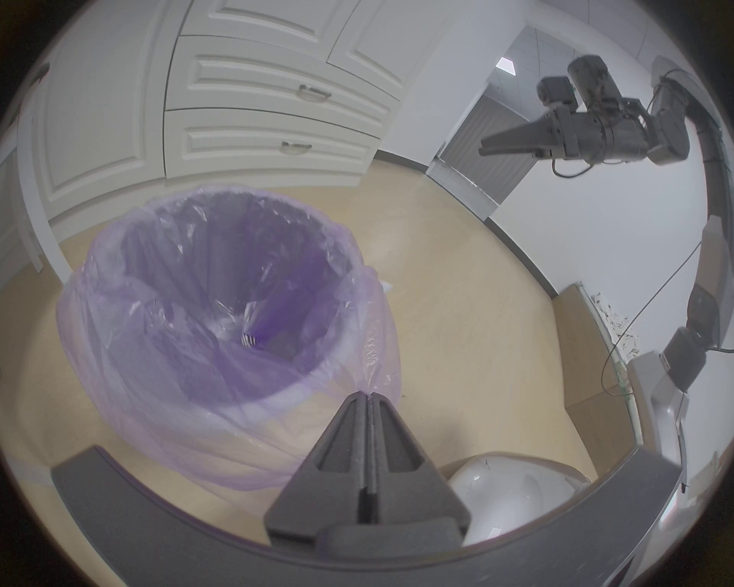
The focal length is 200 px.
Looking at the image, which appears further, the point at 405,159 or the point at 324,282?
the point at 405,159

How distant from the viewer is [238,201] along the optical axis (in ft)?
0.56

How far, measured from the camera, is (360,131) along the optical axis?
63.8cm

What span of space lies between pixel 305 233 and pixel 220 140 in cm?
51.0

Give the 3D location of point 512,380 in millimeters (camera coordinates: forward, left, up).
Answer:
(558, -509, -302)

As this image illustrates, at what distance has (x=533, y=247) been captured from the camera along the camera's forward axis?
1.59m

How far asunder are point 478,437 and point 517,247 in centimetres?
201.9

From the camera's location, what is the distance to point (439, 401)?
0.40 meters

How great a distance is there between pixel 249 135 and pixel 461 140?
636.3cm

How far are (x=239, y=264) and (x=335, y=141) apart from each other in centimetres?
66.9

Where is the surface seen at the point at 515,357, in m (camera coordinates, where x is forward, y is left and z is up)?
(0.645, -0.588, -0.253)

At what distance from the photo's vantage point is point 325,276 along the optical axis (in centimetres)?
18.8

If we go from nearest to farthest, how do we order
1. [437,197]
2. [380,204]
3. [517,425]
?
[517,425] → [380,204] → [437,197]

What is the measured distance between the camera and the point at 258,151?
1.551ft

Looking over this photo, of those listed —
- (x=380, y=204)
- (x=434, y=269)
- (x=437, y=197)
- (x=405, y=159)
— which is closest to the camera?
(x=434, y=269)

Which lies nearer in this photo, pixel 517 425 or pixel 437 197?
pixel 517 425

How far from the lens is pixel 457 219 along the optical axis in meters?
1.43

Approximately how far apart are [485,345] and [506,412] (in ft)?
0.76

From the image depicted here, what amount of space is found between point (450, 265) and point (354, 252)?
76.9 cm

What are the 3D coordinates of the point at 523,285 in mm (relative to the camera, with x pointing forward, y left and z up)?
(1246, -1177, 63)

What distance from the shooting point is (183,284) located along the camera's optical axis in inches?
7.05

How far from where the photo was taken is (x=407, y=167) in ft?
6.29

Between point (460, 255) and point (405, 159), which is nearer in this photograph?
point (460, 255)
